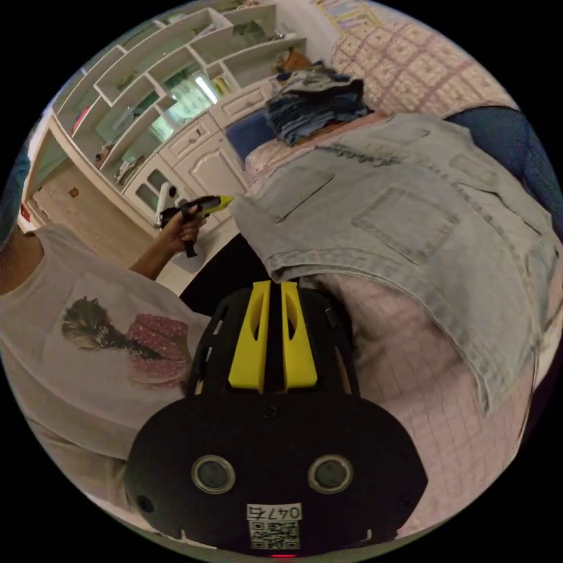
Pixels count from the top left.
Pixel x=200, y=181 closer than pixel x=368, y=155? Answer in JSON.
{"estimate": false}

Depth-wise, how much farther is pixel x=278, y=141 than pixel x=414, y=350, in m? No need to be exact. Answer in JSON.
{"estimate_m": 1.0}

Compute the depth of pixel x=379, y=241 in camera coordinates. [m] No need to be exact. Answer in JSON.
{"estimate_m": 0.4}

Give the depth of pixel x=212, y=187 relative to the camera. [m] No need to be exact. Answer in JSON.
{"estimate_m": 2.2}

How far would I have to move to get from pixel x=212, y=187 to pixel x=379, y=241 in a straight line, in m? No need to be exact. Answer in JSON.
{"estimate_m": 2.8}

